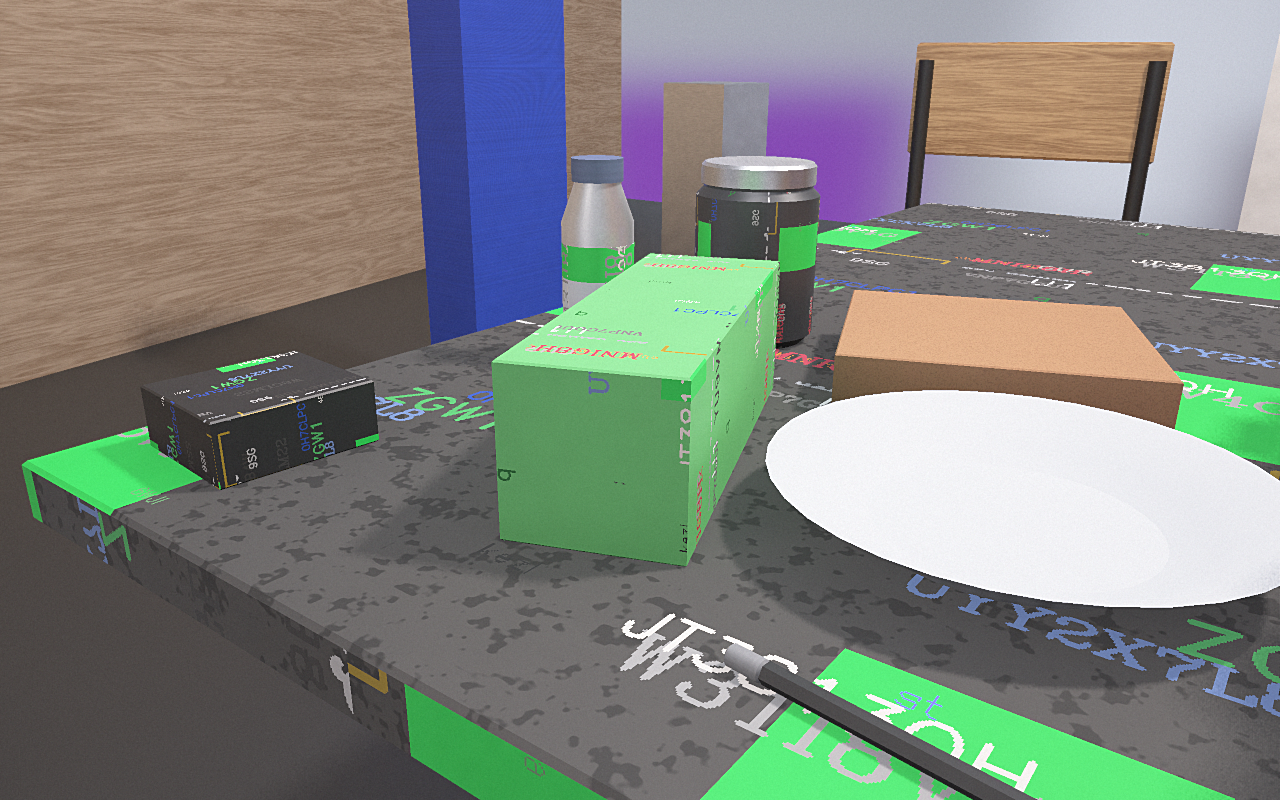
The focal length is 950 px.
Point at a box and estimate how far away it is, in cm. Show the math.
Position in the image: (1003, 352)
Edges: (838, 344), (1172, 370)
Size in the image = sqrt((1172 - 838)^2 + (370 - 344)^2) = 335 px
Real size: about 16.0 cm
Distance = focal length * real size / size in the image = 950 * 16.0 / 335 = 45.4 cm
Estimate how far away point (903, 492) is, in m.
0.393
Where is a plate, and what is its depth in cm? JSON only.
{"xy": [1034, 499], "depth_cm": 38.7}
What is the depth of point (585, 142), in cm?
495.4
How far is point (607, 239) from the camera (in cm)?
54.0
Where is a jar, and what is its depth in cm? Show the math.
Position in the image: (764, 226)
Edges: (695, 249), (815, 254)
Size in the image = sqrt((815 - 695)^2 + (254 - 249)^2) = 120 px
Real size: about 7.4 cm
Distance = focal length * real size / size in the image = 950 * 7.4 / 120 = 58.6 cm
